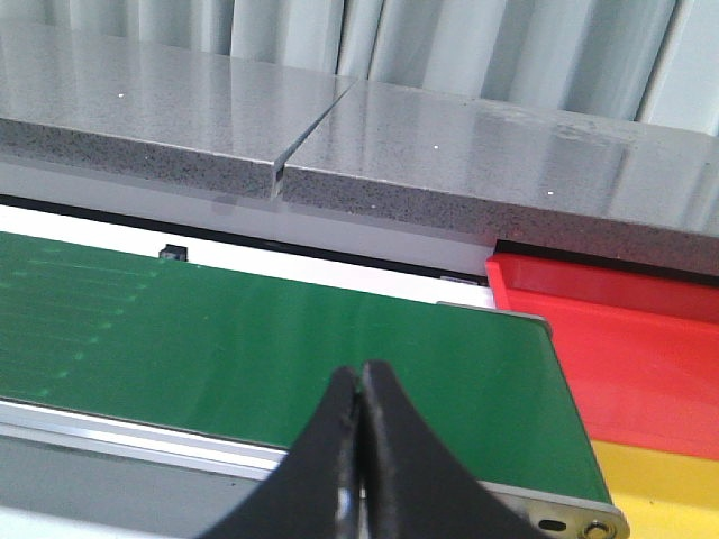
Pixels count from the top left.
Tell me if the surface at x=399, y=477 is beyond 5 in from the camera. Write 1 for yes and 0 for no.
0
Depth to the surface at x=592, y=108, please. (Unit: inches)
41.6 in.
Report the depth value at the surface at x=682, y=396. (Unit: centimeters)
42.3 cm.
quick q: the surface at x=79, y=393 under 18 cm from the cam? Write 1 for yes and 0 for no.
0
